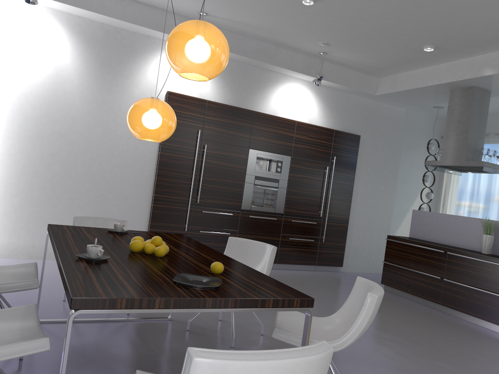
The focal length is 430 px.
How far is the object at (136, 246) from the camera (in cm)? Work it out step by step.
Edges: (129, 246), (144, 246)
Actual size ≈ 9.5 cm
Size in the image = 144 − 129 = 15 px
Depth = focal length × actual size ÷ size in the image = 430 × 9.5 ÷ 15 = 272.3 cm
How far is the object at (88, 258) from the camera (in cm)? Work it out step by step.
Edges: (75, 254), (109, 258)
Actual size ≈ 18.2 cm
Size in the image = √((109 − 75)² + (258 − 254)²) = 34 px
Depth = focal length × actual size ÷ size in the image = 430 × 18.2 ÷ 34 = 230.2 cm
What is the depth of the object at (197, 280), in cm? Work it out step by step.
Edges: (173, 278), (220, 284)
Actual size ≈ 23.5 cm
Size in the image = √((220 − 173)² + (284 − 278)²) = 47 px
Depth = focal length × actual size ÷ size in the image = 430 × 23.5 ÷ 47 = 215.0 cm
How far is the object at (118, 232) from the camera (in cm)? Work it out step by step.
Edges: (106, 230), (128, 231)
Actual size ≈ 18.0 cm
Size in the image = √((128 − 106)² + (231 − 230)²) = 22 px
Depth = focal length × actual size ÷ size in the image = 430 × 18.0 ÷ 22 = 351.8 cm
